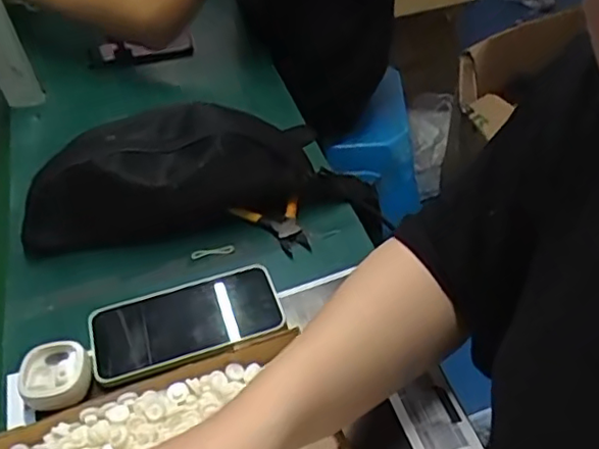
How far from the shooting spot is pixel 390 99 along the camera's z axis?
1130 millimetres

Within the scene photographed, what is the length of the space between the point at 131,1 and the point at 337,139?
41.7 cm

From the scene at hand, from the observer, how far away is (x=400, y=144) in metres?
1.091

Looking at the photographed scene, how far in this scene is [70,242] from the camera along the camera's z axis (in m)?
0.590

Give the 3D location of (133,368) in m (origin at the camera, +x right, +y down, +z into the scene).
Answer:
(-0.134, 0.116, 0.503)

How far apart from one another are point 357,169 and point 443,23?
0.604 meters

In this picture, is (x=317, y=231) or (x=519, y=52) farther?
(x=519, y=52)

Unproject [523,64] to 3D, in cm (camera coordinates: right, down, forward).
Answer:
(47.8, -34.0, 130.4)

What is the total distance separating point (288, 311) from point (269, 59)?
47.2 cm

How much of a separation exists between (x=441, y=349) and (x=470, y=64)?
3.207 ft

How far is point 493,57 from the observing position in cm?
128.0

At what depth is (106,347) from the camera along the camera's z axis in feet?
1.700

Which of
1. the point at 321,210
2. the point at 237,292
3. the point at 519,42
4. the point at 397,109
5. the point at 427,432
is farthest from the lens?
the point at 519,42

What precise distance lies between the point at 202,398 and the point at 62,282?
0.727 feet

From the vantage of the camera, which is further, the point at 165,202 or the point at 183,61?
the point at 183,61

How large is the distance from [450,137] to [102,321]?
1059 millimetres

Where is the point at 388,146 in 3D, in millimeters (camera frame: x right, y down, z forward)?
(156, -137, 1084)

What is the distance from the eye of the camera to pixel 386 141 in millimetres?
1090

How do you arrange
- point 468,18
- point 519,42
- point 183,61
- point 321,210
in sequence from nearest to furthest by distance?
point 321,210 → point 183,61 → point 519,42 → point 468,18

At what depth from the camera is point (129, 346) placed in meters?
0.520

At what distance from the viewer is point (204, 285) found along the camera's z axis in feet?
1.839

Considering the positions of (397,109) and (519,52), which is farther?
(519,52)

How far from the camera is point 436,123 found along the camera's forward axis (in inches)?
57.89
